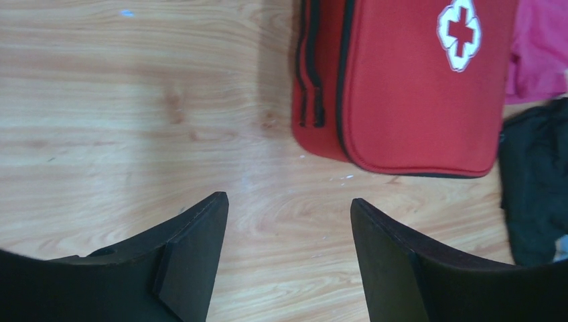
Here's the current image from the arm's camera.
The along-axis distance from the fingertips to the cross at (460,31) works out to 17 cm.
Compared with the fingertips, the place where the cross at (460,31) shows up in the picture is higher.
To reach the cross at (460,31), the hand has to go right.
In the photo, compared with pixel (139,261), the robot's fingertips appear higher.
